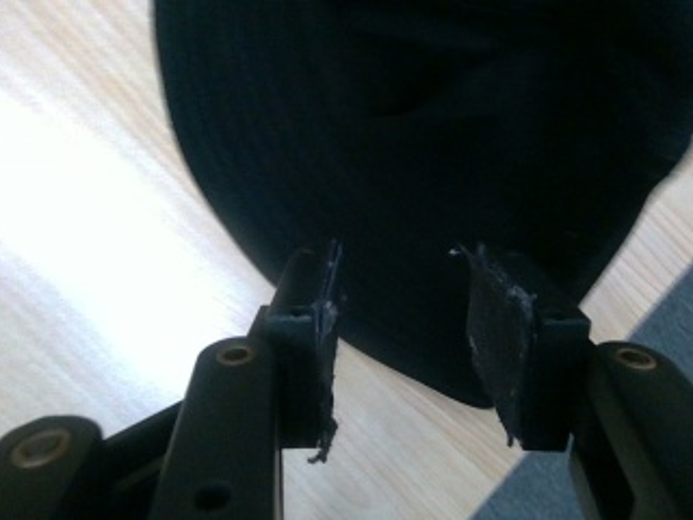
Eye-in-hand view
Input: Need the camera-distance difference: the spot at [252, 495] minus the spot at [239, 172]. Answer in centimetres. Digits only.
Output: -15.7
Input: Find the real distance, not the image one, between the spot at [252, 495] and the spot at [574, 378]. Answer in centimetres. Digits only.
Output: 5.4
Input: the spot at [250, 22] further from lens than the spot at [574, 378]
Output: yep
